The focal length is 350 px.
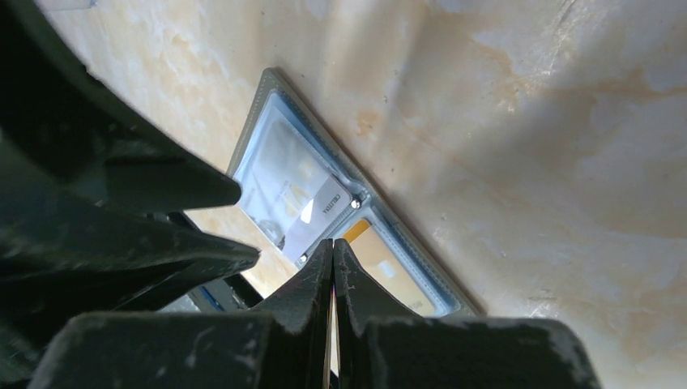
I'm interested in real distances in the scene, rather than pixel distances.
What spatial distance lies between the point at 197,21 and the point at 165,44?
5.2 cm

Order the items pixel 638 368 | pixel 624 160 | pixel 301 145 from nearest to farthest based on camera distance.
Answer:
pixel 624 160 < pixel 638 368 < pixel 301 145

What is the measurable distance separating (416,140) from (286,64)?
78 mm

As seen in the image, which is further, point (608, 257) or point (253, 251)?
point (253, 251)

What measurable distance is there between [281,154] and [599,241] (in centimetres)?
14.3

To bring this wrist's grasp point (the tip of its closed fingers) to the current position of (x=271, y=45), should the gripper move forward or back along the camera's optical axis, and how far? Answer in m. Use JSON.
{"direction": "forward", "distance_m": 0.024}

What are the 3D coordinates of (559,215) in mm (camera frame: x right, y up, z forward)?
(72, -6, 116)

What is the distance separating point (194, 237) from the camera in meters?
0.120

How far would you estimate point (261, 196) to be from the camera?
0.706 ft

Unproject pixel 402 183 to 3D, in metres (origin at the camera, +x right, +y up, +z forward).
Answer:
(0.026, 0.006, 0.155)

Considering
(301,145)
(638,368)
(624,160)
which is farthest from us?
(301,145)

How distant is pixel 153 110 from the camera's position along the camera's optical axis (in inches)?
11.87

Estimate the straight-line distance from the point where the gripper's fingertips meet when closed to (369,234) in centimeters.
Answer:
2.4

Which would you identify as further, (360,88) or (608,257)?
(360,88)

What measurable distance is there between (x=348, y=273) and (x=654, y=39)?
9.8 cm

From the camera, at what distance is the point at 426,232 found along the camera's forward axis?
0.156 m

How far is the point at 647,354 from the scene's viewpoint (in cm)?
11.5

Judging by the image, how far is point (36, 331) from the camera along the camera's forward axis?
3.88 inches

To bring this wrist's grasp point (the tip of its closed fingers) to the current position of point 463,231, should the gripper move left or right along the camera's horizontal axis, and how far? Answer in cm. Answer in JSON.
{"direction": "right", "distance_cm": 5.3}

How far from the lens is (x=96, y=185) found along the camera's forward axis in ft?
0.421

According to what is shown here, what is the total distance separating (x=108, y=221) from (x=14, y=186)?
2.6 cm

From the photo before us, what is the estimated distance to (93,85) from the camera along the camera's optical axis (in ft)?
0.351

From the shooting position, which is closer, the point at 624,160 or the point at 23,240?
the point at 23,240

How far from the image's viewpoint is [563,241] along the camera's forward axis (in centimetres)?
11.8

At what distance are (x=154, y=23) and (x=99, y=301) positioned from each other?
0.683ft

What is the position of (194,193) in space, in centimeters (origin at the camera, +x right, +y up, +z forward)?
(-6.7, 0.2, 15.7)

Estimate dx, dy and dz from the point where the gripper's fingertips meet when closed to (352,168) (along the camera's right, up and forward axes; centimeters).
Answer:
(0.8, 3.4, 1.8)
